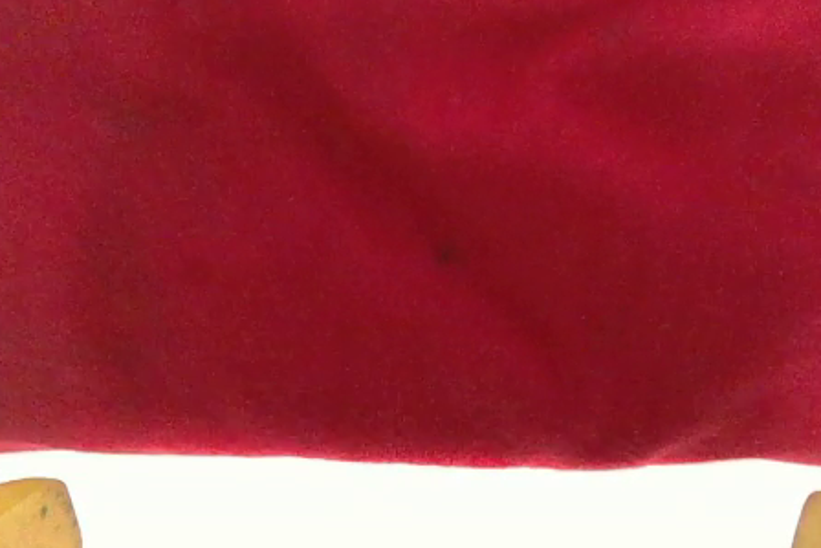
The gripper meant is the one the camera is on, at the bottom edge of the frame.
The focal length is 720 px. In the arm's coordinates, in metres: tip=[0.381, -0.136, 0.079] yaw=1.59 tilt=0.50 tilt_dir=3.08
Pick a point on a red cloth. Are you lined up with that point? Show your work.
Red cloth: pixel (451, 138)
Where the gripper would land: (423, 440)
Gap right in the picture ≈ 0.005 m
Gap up in the picture ≈ 0.060 m
Picture right, in the arm's axes = (cos(yaw), sin(yaw)) = (cos(1.59), sin(1.59)) = (-0.019, 1.000)
Picture up, in the arm's axes = (-sin(yaw), cos(yaw)) = (-1.000, -0.019)
Move = gap right × picture right + gap up × picture up = 0.005 × (-0.019, 1.000) + 0.060 × (-1.000, -0.019) = (-0.060, 0.004) m
Target = tip + move = (0.381, -0.136) + (-0.060, 0.004) = (0.321, -0.132) m
Distance to move = √((-0.060)² + 0.004²) = 0.060 m
Lined up (within 0.02 m)? 0.060 ≥ 0.02, so no
